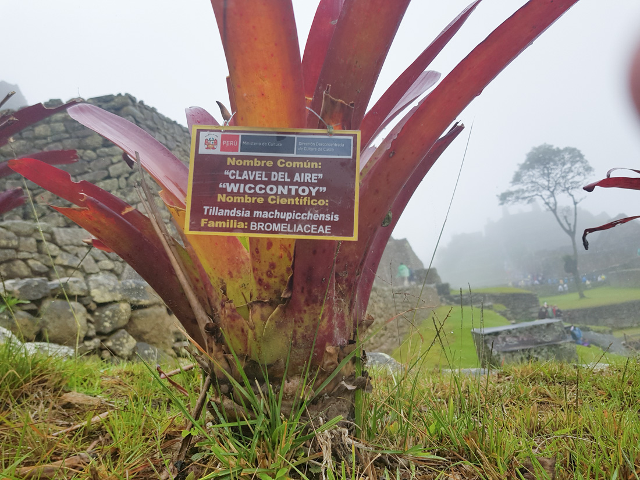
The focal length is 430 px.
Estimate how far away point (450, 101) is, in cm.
47.6
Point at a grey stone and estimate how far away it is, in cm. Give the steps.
Pixel: (153, 327)
Edges: (131, 314), (173, 338)
Apparent size = √((173 - 131)² + (338 - 314)²) = 48 px
Real size ≈ 27.8 cm
Distance = focal length × real size / apparent size = 430 × 27.8 / 48 = 249.0 cm
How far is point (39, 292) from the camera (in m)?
2.34
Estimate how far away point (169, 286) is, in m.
0.56
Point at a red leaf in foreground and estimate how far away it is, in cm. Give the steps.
Pixel: (397, 213)
Edges: (351, 300), (456, 123)
Apparent size = √((456 - 351)² + (300 - 123)²) = 206 px
Real size ≈ 29.4 cm
Distance = focal length × real size / apparent size = 430 × 29.4 / 206 = 61.4 cm
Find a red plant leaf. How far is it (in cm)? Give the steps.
Pixel: (136, 255)
Edges: (84, 202), (204, 344)
Apparent size = √((204 - 84)² + (344 - 202)²) = 186 px
Real size ≈ 23.9 cm
Distance = focal length × real size / apparent size = 430 × 23.9 / 186 = 55.3 cm
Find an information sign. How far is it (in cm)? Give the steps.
Pixel: (274, 183)
Edges: (189, 180), (357, 185)
Apparent size = √((357 - 189)² + (185 - 180)²) = 168 px
Real size ≈ 18.5 cm
Distance = focal length × real size / apparent size = 430 × 18.5 / 168 = 47.4 cm
